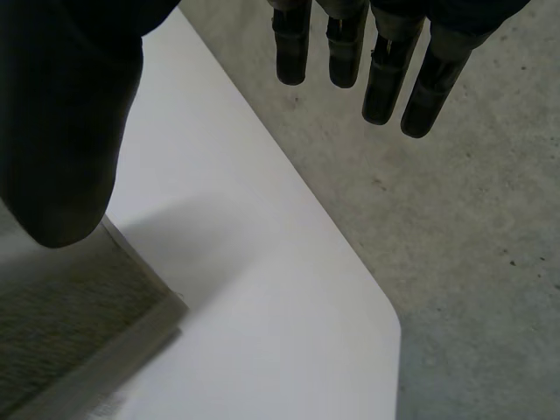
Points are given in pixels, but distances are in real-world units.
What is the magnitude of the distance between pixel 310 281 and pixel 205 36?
488 millimetres

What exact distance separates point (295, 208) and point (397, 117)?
0.224 m

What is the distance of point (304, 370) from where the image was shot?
36.8cm

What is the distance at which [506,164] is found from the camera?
52.2 cm

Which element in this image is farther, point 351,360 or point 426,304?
point 426,304

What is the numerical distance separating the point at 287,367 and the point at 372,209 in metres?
0.347

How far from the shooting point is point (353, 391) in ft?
1.352

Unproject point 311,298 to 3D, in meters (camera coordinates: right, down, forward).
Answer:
(0.045, 0.121, 0.455)

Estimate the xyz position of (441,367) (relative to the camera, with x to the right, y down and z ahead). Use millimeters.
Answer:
(313, 306, 649)

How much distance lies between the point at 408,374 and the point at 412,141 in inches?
18.04

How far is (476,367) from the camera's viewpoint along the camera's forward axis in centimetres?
62.2

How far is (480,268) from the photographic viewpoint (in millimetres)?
574

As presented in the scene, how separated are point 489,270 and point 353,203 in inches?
9.81

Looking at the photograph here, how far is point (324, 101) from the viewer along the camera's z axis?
1.958 ft

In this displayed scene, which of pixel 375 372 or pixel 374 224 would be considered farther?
pixel 374 224

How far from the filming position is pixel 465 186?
55.0cm

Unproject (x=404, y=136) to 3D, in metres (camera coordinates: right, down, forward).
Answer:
(0.210, -0.117, 0.565)

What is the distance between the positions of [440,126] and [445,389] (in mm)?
498

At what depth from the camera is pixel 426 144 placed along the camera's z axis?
1.823ft

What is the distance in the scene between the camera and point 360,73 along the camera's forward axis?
562mm
